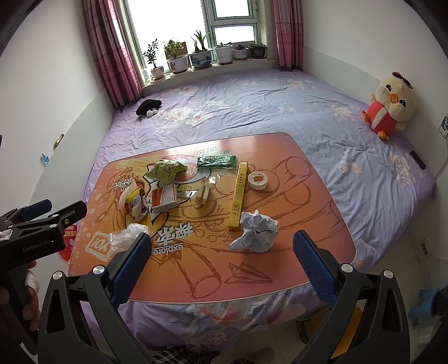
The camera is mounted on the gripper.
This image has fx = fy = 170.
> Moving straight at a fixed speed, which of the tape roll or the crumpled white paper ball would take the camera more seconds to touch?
the tape roll
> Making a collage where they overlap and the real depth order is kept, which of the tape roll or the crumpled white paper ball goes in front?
the crumpled white paper ball
